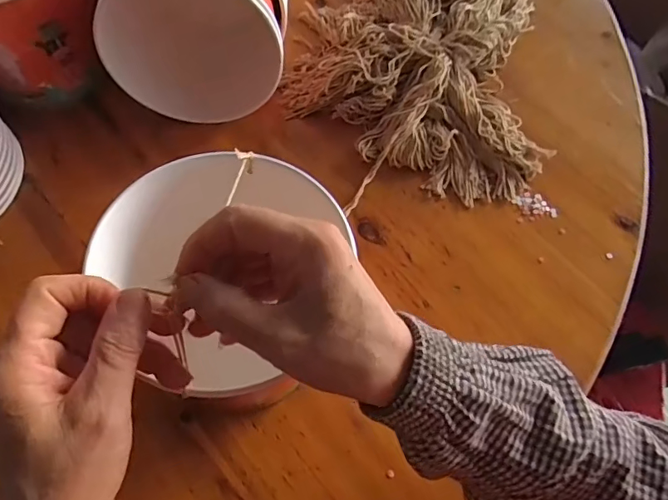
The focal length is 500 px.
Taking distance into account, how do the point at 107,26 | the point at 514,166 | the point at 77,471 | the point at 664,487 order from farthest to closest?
the point at 514,166, the point at 107,26, the point at 664,487, the point at 77,471

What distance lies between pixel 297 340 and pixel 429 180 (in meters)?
0.33

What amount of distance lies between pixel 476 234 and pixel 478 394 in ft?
0.87

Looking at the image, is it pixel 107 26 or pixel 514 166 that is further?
pixel 514 166

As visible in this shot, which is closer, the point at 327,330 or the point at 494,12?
the point at 327,330

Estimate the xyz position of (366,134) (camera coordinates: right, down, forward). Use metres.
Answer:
(0.033, -0.117, 0.513)

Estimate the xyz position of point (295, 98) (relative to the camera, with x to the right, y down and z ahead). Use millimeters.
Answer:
(-41, -159, 526)

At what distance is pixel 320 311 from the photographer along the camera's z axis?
8.31 inches

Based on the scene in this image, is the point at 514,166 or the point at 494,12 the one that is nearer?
the point at 514,166

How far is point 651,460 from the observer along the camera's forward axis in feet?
0.91

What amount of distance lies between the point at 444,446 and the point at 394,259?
238 mm

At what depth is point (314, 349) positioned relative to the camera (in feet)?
0.69

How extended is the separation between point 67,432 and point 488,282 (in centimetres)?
36.8

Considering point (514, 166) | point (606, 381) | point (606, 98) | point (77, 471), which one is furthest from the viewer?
point (606, 381)

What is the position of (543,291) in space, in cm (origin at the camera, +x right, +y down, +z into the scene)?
(18.8, 3.8, 46.1)

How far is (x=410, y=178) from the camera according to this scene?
50.0 cm

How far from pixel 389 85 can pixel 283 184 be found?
234 millimetres

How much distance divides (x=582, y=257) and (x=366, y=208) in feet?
0.67

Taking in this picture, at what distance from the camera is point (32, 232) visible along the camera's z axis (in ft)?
1.48

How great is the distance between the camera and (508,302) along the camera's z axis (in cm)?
45.5

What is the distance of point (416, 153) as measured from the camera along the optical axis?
0.50 metres

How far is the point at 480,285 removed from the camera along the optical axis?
1.508 feet

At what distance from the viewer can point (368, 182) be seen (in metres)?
0.49
